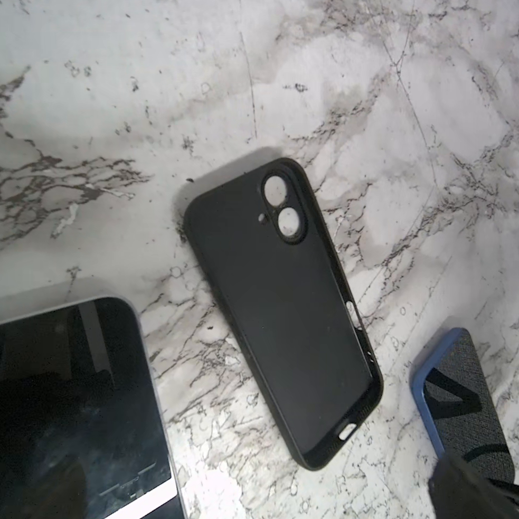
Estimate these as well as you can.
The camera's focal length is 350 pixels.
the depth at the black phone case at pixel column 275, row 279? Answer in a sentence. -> The black phone case appears at a camera distance of 19.4 centimetres.
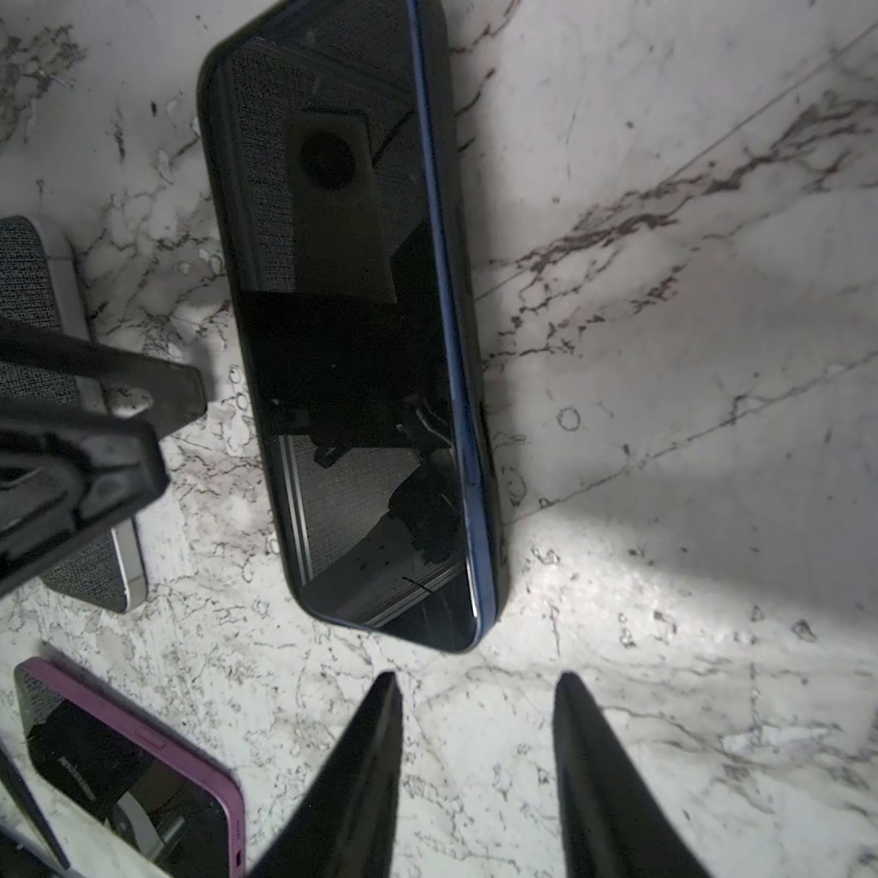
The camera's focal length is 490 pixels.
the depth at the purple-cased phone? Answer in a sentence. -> The purple-cased phone appears at a camera distance of 23.7 centimetres.
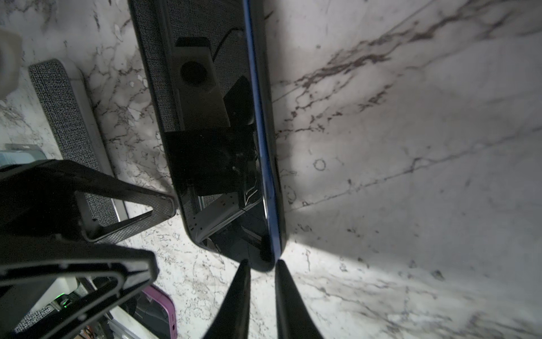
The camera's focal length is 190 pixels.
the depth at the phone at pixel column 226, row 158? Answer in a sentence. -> The phone at pixel column 226, row 158 appears at a camera distance of 10.2 centimetres.
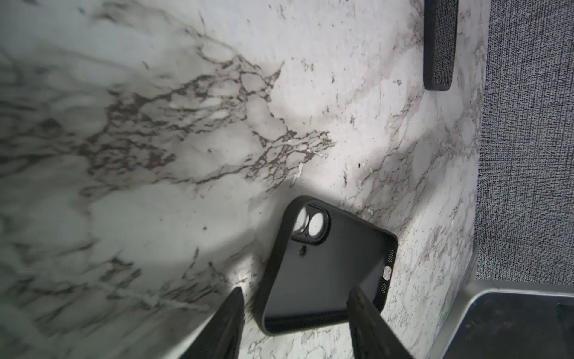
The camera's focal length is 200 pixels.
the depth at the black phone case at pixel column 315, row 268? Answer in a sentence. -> The black phone case at pixel column 315, row 268 appears at a camera distance of 13.6 centimetres.
